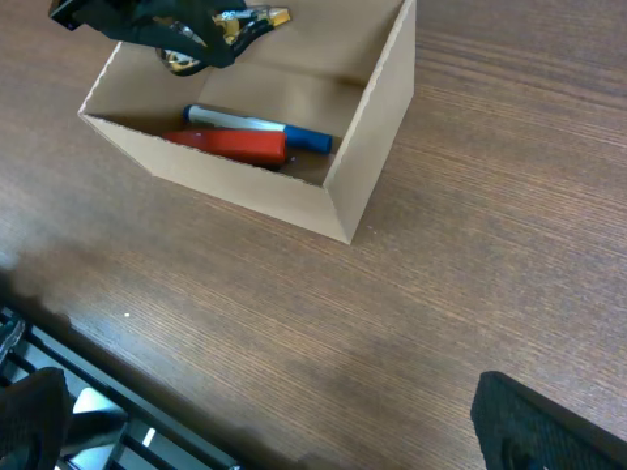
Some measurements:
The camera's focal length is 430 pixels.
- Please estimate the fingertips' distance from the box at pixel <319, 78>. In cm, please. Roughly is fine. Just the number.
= 32
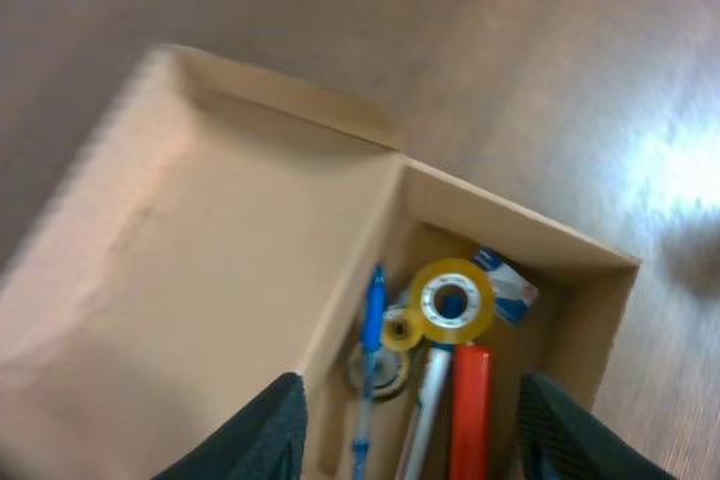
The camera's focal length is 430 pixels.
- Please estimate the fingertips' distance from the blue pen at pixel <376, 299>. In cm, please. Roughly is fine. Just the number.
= 19
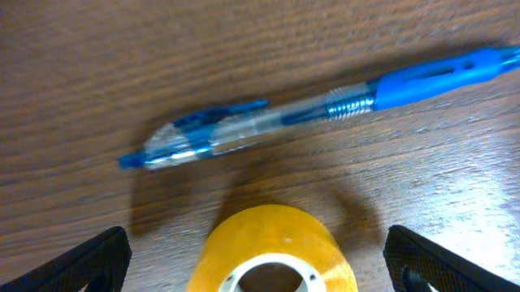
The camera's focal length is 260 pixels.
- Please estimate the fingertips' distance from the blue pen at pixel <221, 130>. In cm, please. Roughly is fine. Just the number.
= 4
